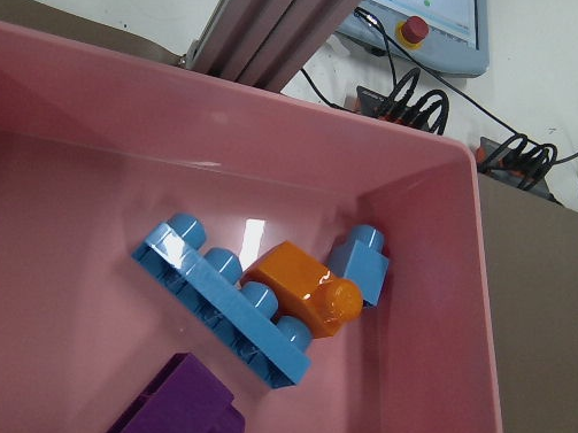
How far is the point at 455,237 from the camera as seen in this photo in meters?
0.35

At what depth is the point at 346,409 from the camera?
14.73 inches

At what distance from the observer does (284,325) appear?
1.133 feet

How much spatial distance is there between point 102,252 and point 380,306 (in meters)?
0.20

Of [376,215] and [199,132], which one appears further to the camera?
[376,215]

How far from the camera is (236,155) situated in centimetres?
36.0

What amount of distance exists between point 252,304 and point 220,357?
0.151 feet

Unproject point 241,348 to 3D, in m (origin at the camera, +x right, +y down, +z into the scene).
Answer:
(-0.030, 0.084, 0.342)

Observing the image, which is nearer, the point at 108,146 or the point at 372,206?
the point at 108,146

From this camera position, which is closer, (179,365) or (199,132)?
(179,365)

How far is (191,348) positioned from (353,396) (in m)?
0.12

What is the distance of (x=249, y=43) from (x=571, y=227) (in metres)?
0.39

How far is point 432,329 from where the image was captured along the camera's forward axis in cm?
35.8

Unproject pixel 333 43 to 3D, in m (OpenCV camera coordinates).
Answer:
(0.051, -0.199, 0.610)

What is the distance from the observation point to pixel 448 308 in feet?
1.14

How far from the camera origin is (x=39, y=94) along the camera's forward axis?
290mm

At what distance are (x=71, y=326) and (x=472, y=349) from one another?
9.35 inches

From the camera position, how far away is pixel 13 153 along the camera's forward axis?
0.32m

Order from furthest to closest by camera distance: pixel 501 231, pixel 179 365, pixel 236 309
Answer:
pixel 501 231 > pixel 236 309 > pixel 179 365

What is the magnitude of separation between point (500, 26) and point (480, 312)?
57.5 centimetres

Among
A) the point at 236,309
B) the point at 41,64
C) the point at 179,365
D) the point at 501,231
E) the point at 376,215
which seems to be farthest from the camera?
the point at 501,231

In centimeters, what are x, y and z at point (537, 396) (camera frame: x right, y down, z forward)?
(20.8, 15.1, 45.6)

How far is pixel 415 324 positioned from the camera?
373 mm
